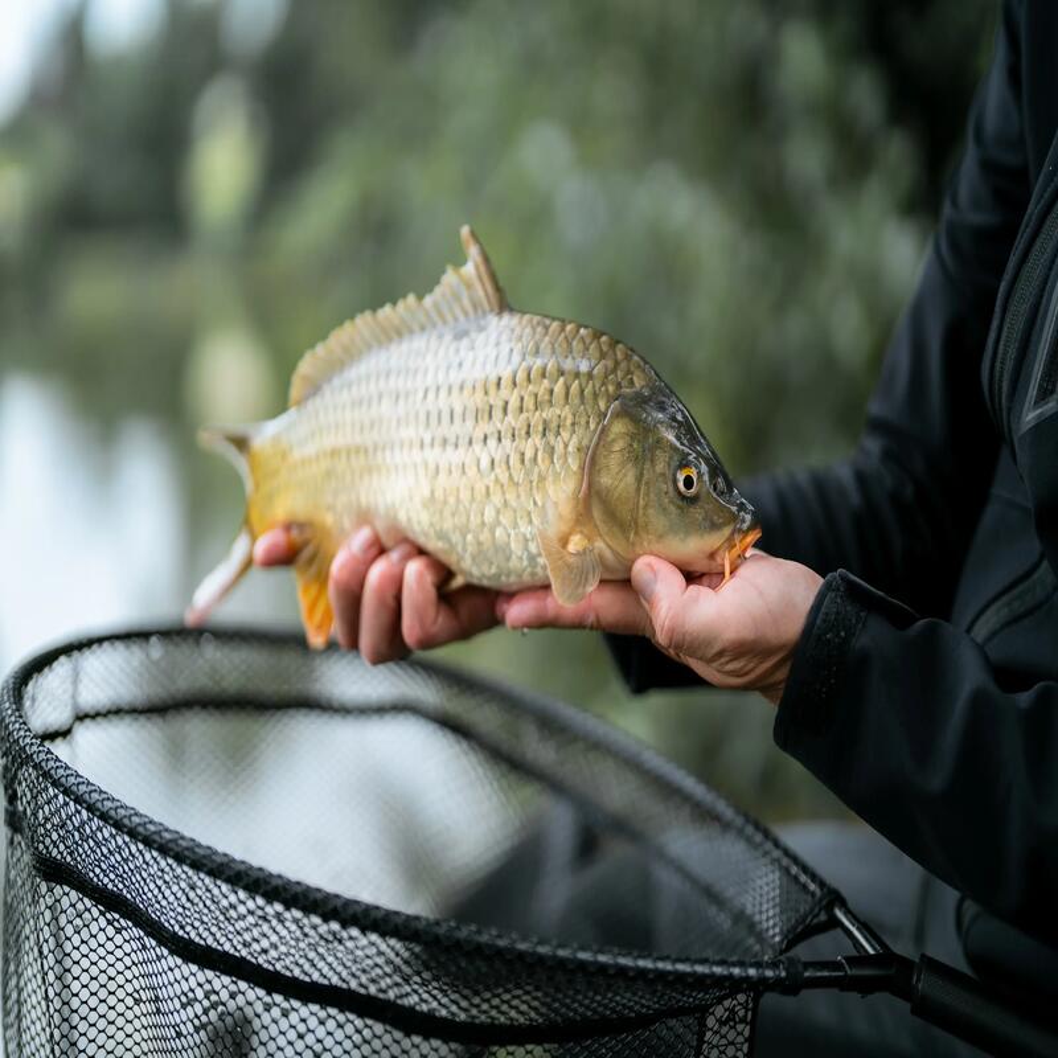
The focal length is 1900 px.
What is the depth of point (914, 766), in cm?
92.8
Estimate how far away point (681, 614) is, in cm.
95.5
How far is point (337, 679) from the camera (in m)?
1.405
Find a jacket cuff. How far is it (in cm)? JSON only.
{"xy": [820, 660], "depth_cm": 93.7}
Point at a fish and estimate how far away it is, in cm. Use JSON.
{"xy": [480, 451], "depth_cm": 105.2}
